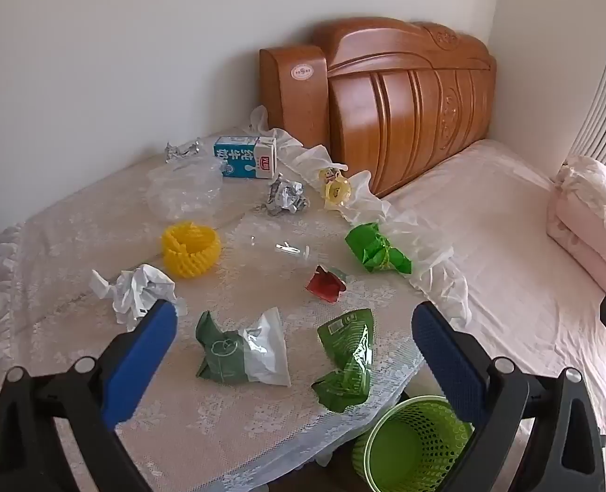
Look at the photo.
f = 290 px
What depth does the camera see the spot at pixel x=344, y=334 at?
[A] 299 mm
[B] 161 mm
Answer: [A]
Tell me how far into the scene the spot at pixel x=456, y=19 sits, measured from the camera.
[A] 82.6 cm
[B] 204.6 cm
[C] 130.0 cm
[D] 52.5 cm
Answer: [A]
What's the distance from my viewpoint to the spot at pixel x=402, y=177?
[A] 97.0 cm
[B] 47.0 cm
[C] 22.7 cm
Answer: [A]
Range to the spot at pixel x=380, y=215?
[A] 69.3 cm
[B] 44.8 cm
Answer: [B]
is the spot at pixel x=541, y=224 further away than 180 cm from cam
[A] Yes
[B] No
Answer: [B]
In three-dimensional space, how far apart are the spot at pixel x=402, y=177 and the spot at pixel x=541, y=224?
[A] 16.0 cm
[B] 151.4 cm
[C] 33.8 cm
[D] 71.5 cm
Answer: [D]
